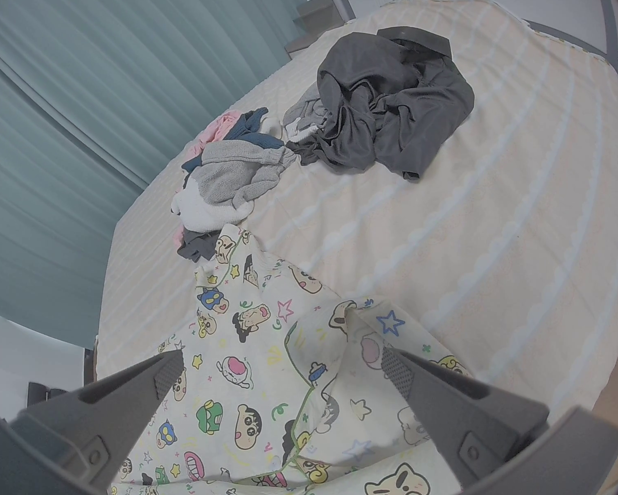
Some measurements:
The camera is separated from the spot at 379,280 by 24 cm.
The z-distance from the camera to the spot at 403,221 is 26 cm.
A string stretched from the spot at 278,212 to the spot at 254,371 would measure 25 cm.
Looking at the spot at 366,350 and the spot at 185,95, what sits nearer the lens is the spot at 366,350.
Looking at the spot at 278,212 and the spot at 254,371, the camera sits closer to the spot at 254,371.
The distance between the lens and the spot at 178,151 is 107 cm.
The real-world distance between the spot at 178,151 and the spot at 379,280 is approximately 135 cm.
